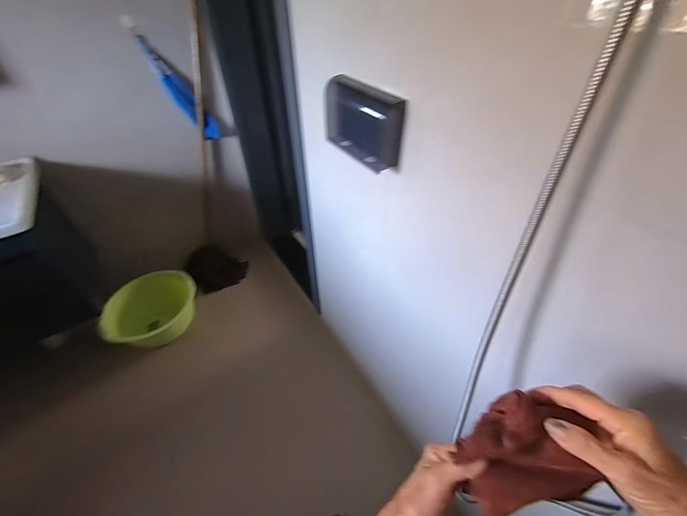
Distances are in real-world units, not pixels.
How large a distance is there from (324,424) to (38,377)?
3.768ft

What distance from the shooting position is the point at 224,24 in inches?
47.48

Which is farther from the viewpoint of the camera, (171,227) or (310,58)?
(171,227)

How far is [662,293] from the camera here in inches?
12.68

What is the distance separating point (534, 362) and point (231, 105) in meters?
1.561

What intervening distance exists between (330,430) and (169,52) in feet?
5.993

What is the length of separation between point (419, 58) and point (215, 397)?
4.208 ft

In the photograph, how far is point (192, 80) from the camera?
134.1 cm

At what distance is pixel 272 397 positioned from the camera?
4.169 feet

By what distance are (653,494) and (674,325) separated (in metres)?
0.191

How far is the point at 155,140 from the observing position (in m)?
1.583

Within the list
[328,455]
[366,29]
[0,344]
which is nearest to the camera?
[366,29]

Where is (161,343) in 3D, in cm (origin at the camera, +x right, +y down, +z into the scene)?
(-88.9, 41.6, 145.1)

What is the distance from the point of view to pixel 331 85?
0.600 metres

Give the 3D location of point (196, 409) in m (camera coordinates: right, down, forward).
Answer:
(-0.528, 0.542, 1.066)

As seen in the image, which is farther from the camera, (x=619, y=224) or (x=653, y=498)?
(x=619, y=224)

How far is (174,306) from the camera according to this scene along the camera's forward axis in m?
1.729

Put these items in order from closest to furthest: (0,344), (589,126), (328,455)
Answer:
(589,126)
(0,344)
(328,455)

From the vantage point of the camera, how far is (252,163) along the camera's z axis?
64.14 inches

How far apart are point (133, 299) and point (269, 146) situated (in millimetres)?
1056

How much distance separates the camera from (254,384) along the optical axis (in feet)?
4.038

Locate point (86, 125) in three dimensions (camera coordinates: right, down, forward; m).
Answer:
(-1.213, -0.623, 1.401)
